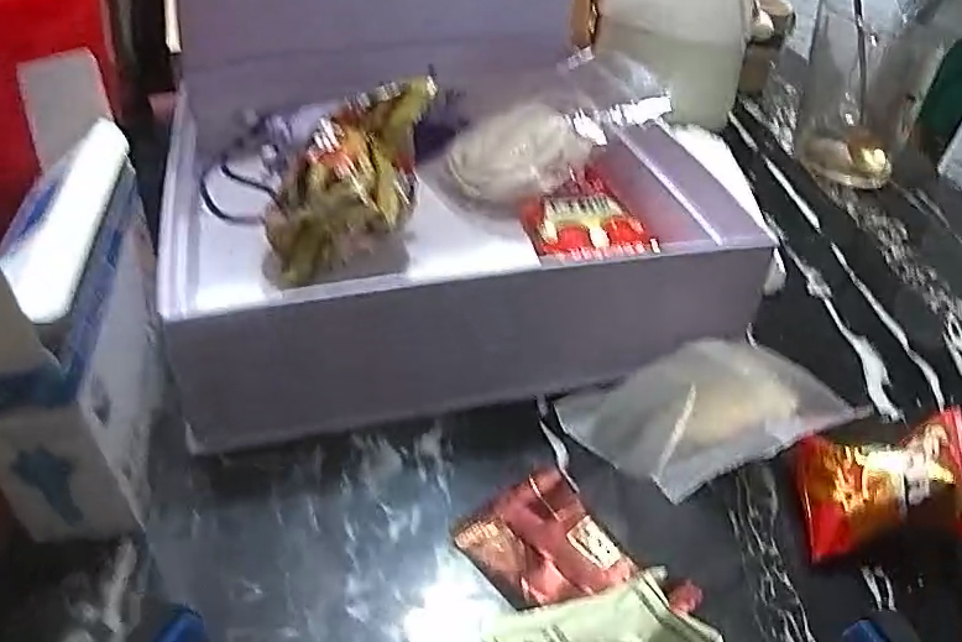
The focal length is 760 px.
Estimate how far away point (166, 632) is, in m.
0.093
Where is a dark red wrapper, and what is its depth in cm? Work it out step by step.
Position in the image: (538, 544)
Edges: (501, 590), (589, 514)
Span in pixels = sqrt((589 - 501)**2 + (590 - 514)**2) = 116 px
True span ~ 3.6 cm
Depth = focal length * true span / span in pixels = 760 * 3.6 / 116 = 23.6 cm
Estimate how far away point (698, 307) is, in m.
0.279
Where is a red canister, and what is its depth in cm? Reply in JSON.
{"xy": [24, 19], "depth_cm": 20.2}
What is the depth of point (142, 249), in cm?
25.5
